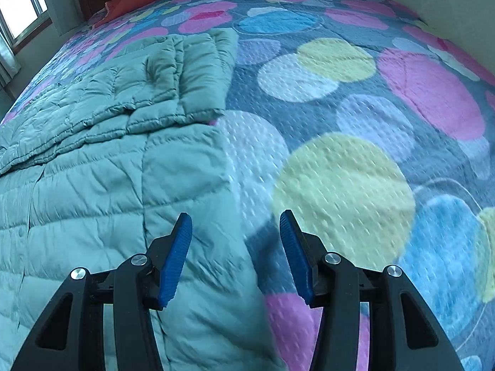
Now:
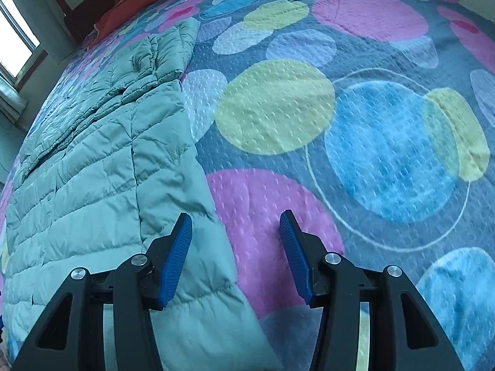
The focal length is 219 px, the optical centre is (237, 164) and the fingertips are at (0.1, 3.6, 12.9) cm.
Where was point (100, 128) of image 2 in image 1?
[93, 164]
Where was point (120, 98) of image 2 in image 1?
[125, 122]
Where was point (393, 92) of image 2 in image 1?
[457, 210]
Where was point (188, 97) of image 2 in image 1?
[227, 155]
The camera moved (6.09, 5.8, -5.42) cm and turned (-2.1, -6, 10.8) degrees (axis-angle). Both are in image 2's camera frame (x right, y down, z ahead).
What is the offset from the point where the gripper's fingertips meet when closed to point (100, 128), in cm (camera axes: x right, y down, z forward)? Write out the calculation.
In image 1: (93, 164)
Lens distortion: too large to triangulate
Estimated depth ≈ 21.9 cm
Right of the camera ≈ -16.2 cm
Down from the camera ≈ -4.2 cm
Offset = (right, down, depth) - fingertips = (-16.2, -4.2, 21.9) - (0.1, 3.6, 12.9) = (-16.3, -7.8, 9.0) cm
Between the fingers? no
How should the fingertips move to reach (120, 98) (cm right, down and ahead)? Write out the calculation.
In image 1: (125, 122)
Lens distortion: too large to triangulate
Estimated depth ≈ 24.6 cm
Right of the camera ≈ -15.2 cm
Down from the camera ≈ -8.6 cm
Offset = (right, down, depth) - fingertips = (-15.2, -8.6, 24.6) - (0.1, 3.6, 12.9) = (-15.3, -12.2, 11.7) cm
Between the fingers? no
